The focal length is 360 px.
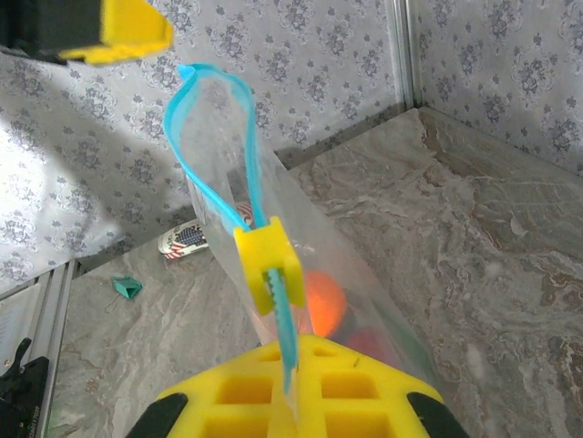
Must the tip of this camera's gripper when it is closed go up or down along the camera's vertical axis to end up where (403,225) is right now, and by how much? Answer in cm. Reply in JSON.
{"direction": "up", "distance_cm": 2.7}

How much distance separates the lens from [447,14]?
0.548 m

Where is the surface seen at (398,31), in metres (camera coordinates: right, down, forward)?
(0.191, -0.339, 0.638)

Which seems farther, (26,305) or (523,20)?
(26,305)

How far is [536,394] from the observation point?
296 millimetres

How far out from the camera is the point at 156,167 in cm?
62.8

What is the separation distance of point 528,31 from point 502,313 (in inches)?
13.84

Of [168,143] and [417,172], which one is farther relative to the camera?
[168,143]

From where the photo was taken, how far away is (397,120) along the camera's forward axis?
2.196ft

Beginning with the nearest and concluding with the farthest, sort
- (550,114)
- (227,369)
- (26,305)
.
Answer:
(227,369)
(550,114)
(26,305)

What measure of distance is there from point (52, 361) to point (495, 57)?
758 mm

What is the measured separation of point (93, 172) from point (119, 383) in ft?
1.132

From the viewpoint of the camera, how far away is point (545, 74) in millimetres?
447

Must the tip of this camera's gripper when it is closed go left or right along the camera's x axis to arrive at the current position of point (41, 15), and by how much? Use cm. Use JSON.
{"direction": "left", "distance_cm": 13.6}

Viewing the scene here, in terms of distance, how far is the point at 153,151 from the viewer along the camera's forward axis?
2.004 feet

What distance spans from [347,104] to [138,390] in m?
0.589

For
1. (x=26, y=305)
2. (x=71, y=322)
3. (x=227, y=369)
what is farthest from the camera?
(x=26, y=305)

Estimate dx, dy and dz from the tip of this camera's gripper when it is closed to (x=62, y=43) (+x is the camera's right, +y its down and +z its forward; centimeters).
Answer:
(-12.8, -13.2, 10.0)

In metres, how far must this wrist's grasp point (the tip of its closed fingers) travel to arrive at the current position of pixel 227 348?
0.356

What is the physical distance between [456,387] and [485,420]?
1.25 inches

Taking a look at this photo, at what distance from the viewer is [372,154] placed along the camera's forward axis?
61.5cm

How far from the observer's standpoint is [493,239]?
41.7 cm

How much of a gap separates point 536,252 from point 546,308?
7.2 cm

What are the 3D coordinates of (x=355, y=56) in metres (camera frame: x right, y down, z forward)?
(0.116, -0.299, 0.650)

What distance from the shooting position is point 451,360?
1.101 feet

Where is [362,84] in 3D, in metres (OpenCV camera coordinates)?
(0.134, -0.261, 0.686)
